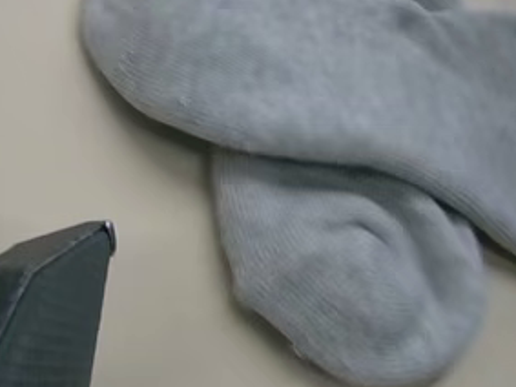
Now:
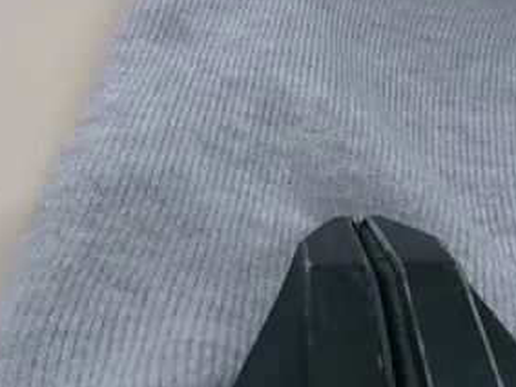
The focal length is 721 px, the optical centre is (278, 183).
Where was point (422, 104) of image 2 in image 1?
[394, 85]
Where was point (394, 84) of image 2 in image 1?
[378, 69]
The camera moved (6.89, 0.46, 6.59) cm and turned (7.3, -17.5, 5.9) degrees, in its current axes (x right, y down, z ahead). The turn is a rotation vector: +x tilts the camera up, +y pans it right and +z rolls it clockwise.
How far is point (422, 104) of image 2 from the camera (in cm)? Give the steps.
Same point in image 1: (394, 85)
Lens distortion: small
With the camera's turn undone = (394, 85) rotated by (-7.3, 17.5, -5.9) degrees = (629, 148)
Shift in x = 629 − 422 = 207 px
Pixels from centre = 629 − 278 = 351 px
Depth = (focal length × move right − pixels from centre × move ahead) / shift = (721 × 6.89 − 351 × 6.59) / 207 = (4967.69 − 2313.09) / 207 = 2654.6 / 207 = 12.8 cm
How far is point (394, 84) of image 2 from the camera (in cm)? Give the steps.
Same point in image 1: (378, 69)
Lens distortion: small
With the camera's turn undone = (378, 69) rotated by (-7.3, 17.5, -5.9) degrees = (608, 134)
Shift in x = 608 − 394 = 214 px
Pixels from centre = 608 − 278 = 330 px
Depth = (focal length × move right − pixels from centre × move ahead) / shift = (721 × 6.89 − 330 × 6.59) / 214 = (4967.69 − 2174.7) / 214 = 2792.99 / 214 = 13.1 cm
